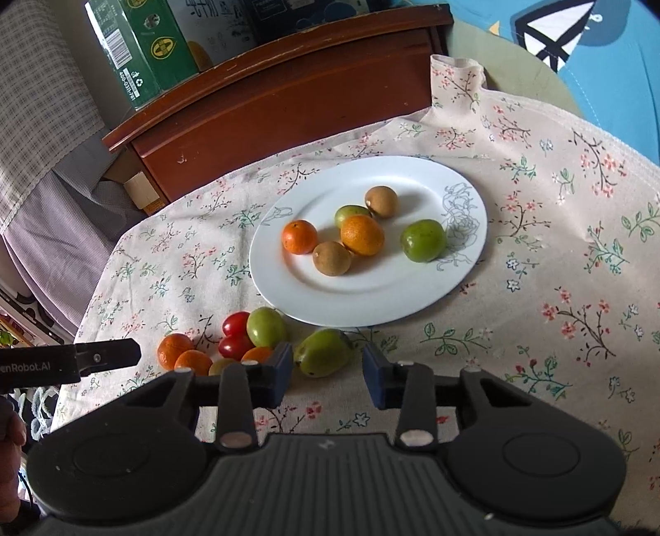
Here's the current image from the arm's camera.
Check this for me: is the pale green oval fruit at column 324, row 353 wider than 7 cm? Nope.
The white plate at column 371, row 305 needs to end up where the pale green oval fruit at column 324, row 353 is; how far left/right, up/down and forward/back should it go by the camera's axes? Left 3.1 cm / down 2.5 cm / back 2.6 cm.
